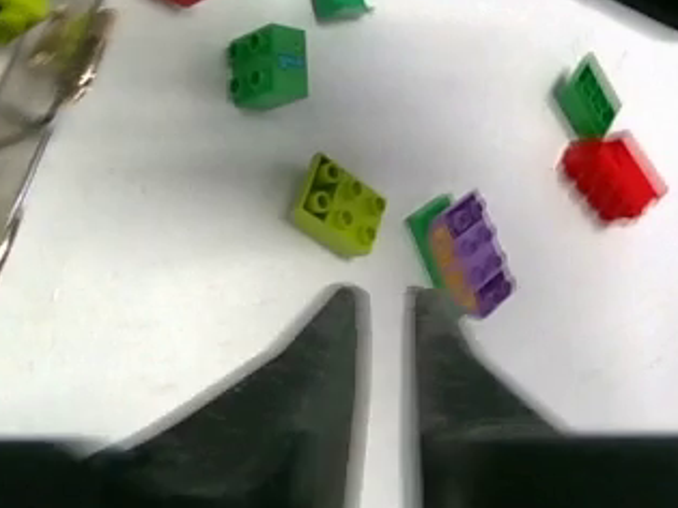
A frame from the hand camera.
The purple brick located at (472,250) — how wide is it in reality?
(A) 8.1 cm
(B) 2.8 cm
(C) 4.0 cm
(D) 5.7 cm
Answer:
(C)
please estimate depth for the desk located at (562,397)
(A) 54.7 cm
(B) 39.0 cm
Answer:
(A)
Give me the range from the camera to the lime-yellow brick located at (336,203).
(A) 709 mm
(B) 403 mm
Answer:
(B)
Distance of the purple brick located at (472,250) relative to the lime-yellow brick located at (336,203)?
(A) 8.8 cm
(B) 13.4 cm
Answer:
(A)
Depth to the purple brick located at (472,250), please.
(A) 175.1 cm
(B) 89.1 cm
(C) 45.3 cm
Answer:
(C)
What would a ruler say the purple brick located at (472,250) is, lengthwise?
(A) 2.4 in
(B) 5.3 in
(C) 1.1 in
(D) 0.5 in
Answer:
(A)
